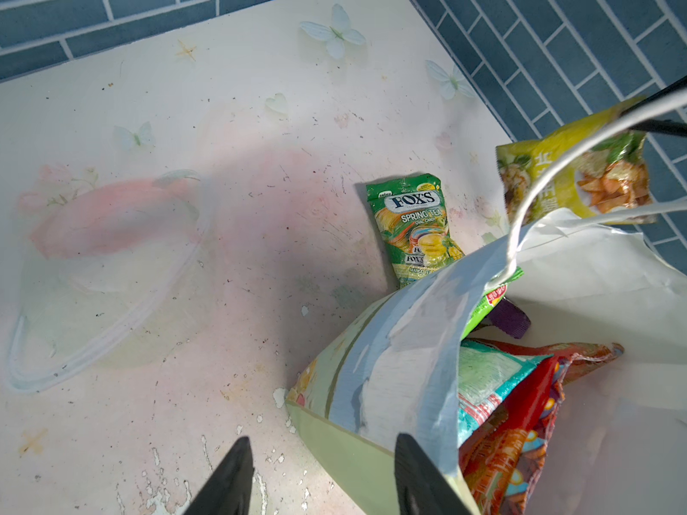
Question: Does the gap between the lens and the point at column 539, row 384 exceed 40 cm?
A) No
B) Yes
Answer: A) No

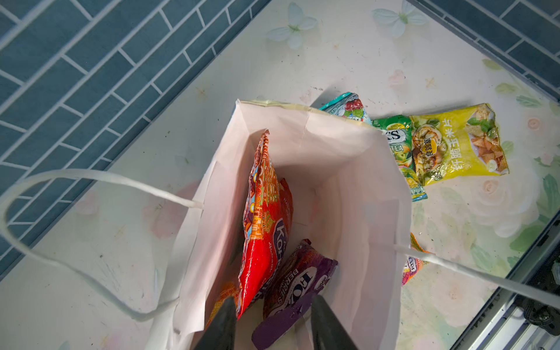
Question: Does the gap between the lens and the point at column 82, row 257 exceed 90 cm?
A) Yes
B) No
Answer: B) No

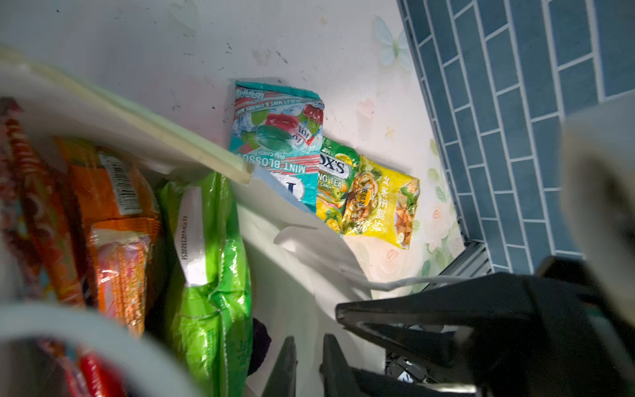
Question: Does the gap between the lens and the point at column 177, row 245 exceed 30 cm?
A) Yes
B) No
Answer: B) No

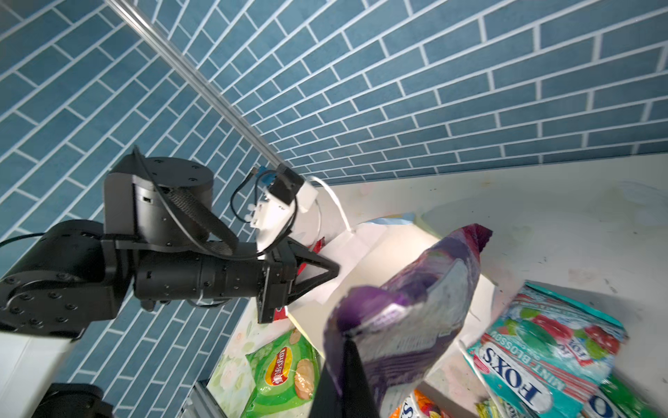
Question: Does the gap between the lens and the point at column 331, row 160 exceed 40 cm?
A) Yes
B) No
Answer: A) Yes

